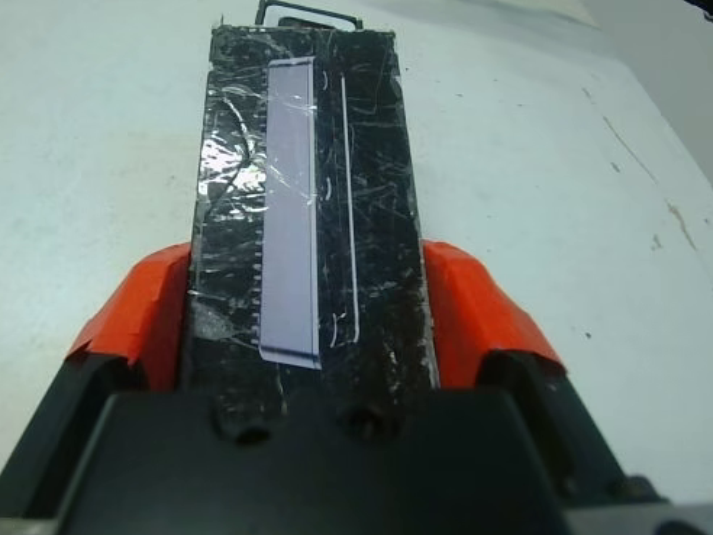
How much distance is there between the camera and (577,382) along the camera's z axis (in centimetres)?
15.3

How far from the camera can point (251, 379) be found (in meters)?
0.10

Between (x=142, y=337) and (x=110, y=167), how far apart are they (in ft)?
0.35

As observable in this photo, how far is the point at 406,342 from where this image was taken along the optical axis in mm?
104

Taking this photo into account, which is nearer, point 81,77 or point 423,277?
point 423,277

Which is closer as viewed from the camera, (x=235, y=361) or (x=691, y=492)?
(x=235, y=361)

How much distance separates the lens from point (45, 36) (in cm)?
19.8

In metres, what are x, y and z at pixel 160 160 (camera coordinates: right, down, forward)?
(-0.077, -0.042, 0.166)

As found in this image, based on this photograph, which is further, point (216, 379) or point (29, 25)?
point (29, 25)

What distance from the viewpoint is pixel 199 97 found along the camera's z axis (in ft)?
0.65

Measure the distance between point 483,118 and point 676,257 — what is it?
115mm

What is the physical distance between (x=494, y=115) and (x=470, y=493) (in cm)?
24.3

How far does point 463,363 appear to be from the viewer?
93 millimetres

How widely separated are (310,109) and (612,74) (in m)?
0.30

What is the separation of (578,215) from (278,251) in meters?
0.16

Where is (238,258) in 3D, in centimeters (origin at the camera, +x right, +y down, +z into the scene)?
(-3.0, -0.2, 10.8)

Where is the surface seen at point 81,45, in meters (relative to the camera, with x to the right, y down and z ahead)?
(-0.130, -0.105, 0.200)

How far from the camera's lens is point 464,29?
32.6 cm

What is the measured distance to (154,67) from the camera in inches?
8.04

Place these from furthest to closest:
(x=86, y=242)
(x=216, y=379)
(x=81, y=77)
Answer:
(x=81, y=77) > (x=86, y=242) > (x=216, y=379)

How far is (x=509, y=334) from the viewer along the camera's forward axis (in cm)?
8.7

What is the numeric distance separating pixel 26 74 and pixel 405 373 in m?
0.20

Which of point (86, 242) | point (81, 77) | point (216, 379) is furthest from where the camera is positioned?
point (81, 77)
